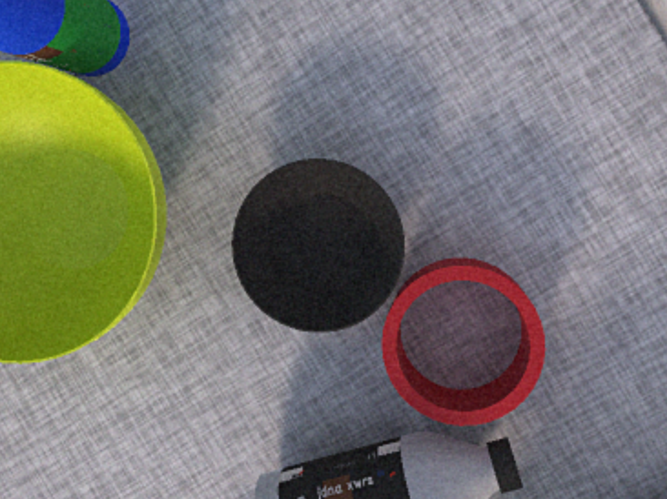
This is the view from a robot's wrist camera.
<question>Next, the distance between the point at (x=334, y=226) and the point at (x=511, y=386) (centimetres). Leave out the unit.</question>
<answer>14.5</answer>
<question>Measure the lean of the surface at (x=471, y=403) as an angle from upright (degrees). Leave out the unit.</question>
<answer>1</answer>
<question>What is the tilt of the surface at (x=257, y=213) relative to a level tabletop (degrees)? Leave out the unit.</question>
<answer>59</answer>
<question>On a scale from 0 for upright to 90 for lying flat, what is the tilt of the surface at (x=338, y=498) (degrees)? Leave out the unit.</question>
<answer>61</answer>
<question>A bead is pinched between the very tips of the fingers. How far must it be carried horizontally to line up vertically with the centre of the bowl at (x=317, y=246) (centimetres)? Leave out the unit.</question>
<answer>6.1</answer>
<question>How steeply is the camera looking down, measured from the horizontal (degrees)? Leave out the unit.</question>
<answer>81</answer>
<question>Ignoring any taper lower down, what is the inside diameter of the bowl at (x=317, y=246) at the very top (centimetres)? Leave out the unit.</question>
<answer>10.0</answer>
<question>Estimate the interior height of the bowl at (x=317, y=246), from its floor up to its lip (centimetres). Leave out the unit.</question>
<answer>3.3</answer>
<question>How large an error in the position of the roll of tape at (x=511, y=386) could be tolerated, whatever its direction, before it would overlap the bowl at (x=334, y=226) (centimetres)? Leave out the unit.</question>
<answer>0.4</answer>
